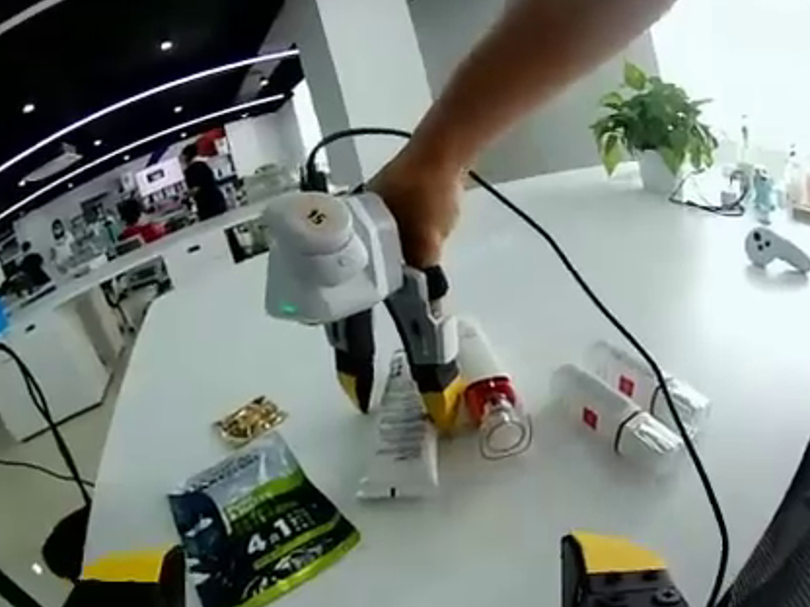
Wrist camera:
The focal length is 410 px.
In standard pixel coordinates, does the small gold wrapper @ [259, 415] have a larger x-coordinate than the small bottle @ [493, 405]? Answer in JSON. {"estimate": "no"}
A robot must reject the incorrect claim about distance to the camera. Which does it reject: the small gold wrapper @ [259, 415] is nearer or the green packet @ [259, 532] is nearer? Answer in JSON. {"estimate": "the small gold wrapper is nearer"}
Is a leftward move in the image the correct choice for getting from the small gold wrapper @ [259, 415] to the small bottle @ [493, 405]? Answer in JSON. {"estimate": "no"}
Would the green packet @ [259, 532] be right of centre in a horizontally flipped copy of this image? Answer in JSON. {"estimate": "yes"}
